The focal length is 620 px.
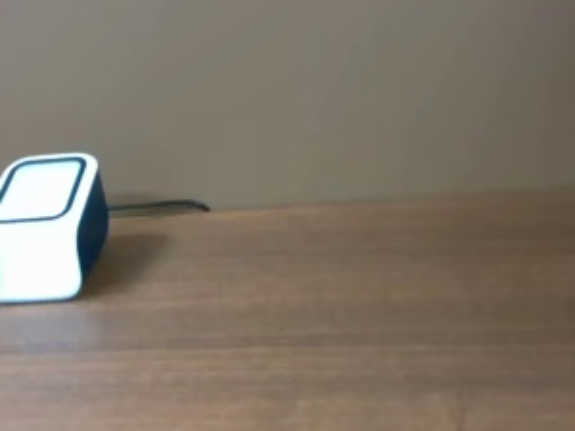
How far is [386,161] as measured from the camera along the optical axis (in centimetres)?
61.1

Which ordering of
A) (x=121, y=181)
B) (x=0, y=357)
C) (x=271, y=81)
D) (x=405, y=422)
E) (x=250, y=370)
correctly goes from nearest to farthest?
(x=405, y=422)
(x=250, y=370)
(x=0, y=357)
(x=271, y=81)
(x=121, y=181)

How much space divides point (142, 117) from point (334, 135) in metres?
0.19

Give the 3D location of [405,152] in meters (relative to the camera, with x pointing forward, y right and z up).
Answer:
(0.605, 0.114, 0.061)

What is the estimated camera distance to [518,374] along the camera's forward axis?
0.38m

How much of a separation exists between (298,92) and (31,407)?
0.35 meters

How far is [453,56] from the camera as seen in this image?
56.1 centimetres

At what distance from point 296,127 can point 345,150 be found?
5.4 centimetres

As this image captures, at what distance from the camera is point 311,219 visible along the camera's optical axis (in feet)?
1.98

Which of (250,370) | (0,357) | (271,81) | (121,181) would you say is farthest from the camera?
(121,181)

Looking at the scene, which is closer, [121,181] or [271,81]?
[271,81]

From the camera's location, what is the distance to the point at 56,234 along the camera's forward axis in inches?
19.25

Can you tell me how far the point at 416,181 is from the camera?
2.027ft

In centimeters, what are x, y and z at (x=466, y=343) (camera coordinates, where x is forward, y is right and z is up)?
(40.9, 11.8, -8.5)

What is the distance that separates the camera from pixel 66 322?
478mm

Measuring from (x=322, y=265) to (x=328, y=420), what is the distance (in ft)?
0.60

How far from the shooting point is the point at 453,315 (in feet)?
1.44

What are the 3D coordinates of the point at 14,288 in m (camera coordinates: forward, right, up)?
(0.504, -0.222, -0.059)

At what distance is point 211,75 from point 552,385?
39.1 cm

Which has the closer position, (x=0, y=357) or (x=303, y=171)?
(x=0, y=357)

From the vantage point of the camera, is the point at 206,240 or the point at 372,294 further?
the point at 206,240

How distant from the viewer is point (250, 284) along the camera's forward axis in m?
0.50

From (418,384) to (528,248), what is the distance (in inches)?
7.85
